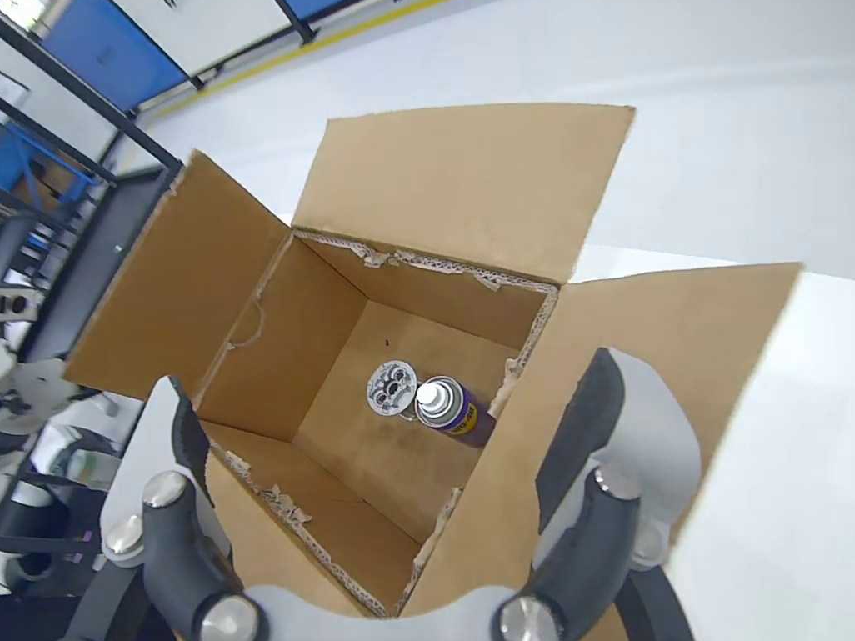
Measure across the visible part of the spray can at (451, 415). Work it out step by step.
Actual span ≈ 3.9 cm
Edge pixels: (443, 432), (465, 388)
Span in the image = √((465 − 443)² + (432 − 388)²) = 49 px
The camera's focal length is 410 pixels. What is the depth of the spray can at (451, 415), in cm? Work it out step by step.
Distance from the camera = focal length × actual span / span in the image = 410 × 3.9 / 49 = 32.6 cm
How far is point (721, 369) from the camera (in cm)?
14.1
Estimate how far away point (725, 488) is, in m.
0.289
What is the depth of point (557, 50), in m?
1.471
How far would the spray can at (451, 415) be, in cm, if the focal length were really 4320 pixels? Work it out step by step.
Distance from the camera = focal length × actual span / span in the image = 4320 × 3.9 / 49 = 343.8 cm
